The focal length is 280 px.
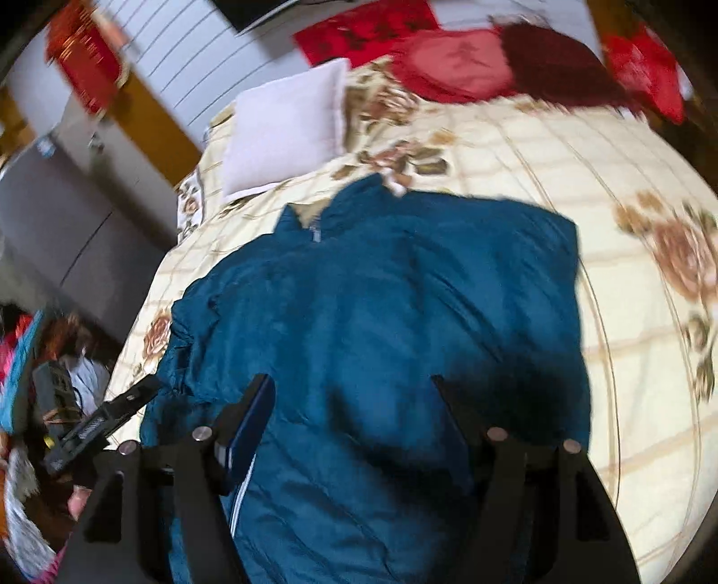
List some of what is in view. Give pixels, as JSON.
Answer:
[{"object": "grey cabinet", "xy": [59, 234]}]

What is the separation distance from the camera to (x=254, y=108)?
2.031 ft

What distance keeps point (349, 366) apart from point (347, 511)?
0.359 feet

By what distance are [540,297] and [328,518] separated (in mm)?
211

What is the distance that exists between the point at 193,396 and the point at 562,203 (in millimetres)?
528

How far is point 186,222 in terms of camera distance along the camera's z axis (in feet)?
2.908

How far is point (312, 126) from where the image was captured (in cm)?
58.8

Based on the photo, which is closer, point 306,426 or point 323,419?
point 323,419

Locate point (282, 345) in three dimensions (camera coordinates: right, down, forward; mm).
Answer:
(-53, 32, 223)

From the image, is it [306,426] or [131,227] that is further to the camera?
[131,227]

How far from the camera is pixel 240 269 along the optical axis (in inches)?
15.73

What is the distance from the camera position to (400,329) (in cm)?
18.8

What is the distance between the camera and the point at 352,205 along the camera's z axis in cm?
32.9

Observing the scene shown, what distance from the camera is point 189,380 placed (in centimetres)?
28.8

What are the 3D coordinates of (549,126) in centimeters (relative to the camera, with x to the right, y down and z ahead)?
(37.7, -33.6, 32.4)

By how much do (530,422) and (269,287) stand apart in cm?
24.3

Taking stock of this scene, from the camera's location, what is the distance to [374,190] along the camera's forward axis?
1.090 ft

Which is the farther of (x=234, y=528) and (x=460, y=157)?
(x=460, y=157)
